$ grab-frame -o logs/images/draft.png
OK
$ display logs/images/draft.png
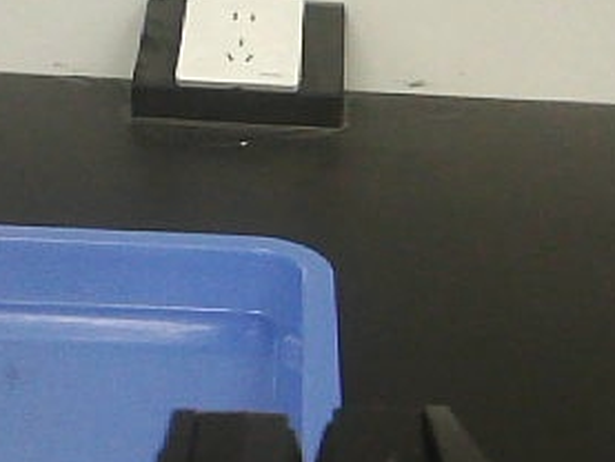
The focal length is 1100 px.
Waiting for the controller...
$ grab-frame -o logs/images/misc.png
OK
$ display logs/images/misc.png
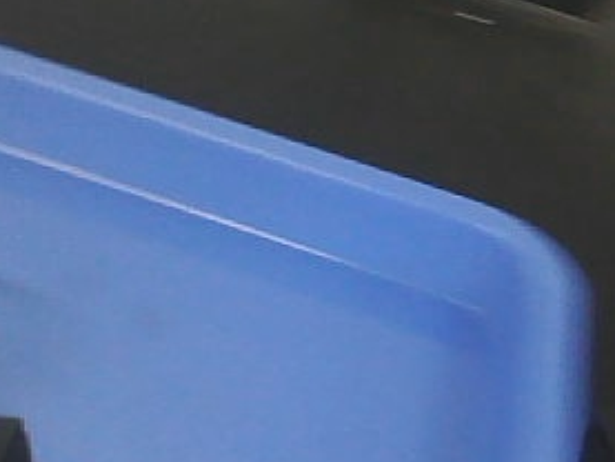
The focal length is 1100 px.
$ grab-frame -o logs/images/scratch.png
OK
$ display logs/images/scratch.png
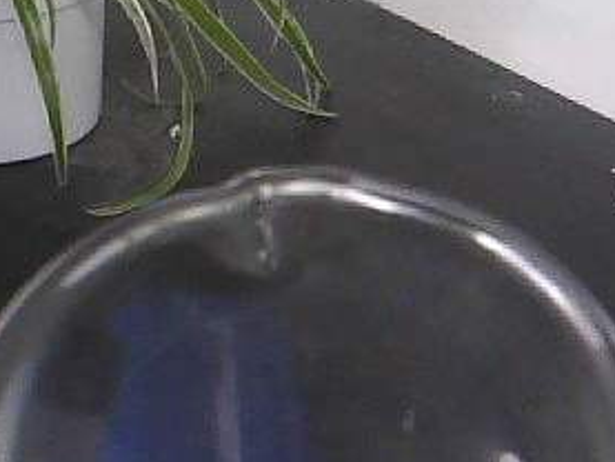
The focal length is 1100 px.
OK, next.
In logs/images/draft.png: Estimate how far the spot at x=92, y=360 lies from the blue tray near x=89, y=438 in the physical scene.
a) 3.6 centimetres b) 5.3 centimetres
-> b)
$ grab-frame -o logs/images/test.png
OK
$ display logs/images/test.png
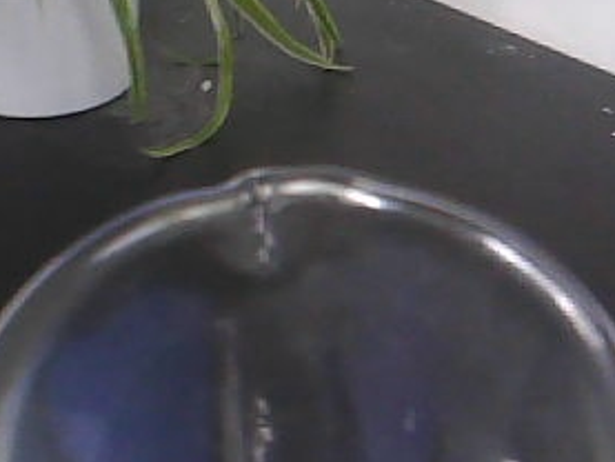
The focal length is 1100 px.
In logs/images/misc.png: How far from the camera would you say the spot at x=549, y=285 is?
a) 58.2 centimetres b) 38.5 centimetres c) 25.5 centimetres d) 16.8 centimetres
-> b)
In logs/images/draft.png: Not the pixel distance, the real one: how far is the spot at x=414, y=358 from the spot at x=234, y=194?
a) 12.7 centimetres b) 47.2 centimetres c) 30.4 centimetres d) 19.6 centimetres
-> d)
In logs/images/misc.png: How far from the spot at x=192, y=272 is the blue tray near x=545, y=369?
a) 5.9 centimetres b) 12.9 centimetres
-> b)
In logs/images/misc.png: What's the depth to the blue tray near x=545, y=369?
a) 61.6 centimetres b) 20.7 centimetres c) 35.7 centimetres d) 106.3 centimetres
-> c)
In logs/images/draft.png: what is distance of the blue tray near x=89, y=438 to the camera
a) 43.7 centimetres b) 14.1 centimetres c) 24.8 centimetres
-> a)
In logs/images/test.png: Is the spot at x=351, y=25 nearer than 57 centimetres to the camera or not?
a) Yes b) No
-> b)
